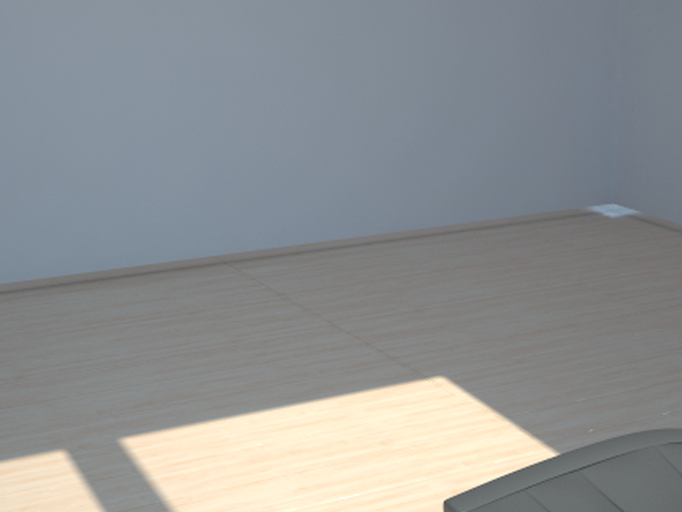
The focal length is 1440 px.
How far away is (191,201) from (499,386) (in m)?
2.15

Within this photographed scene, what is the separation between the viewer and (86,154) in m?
6.46

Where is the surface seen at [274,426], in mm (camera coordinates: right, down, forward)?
(-215, 561, 4803)

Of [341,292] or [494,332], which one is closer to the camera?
[494,332]

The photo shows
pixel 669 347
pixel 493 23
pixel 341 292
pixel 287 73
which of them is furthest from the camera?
pixel 493 23

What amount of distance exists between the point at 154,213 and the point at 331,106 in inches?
39.4

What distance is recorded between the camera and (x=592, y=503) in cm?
250

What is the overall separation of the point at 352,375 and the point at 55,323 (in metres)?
1.39

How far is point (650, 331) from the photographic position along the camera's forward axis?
226 inches

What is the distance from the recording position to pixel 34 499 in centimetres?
428

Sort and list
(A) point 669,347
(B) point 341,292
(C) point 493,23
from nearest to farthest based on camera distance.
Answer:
(A) point 669,347 → (B) point 341,292 → (C) point 493,23

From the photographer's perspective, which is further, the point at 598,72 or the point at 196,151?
the point at 598,72

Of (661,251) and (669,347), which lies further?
(661,251)

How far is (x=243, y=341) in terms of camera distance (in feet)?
18.7

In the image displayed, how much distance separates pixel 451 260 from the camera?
6.89m

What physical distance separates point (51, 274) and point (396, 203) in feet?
5.76

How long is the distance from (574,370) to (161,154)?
7.60ft

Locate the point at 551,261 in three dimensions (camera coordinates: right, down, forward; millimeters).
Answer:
(1008, 28, 6832)

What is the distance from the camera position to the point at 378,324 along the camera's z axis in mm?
5886

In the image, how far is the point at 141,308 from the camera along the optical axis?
20.2 feet

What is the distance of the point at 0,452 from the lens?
4.64 m

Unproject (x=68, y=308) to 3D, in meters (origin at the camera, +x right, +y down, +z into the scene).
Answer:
(-1.14, 0.22, 6.18)

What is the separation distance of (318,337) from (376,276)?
3.12 feet
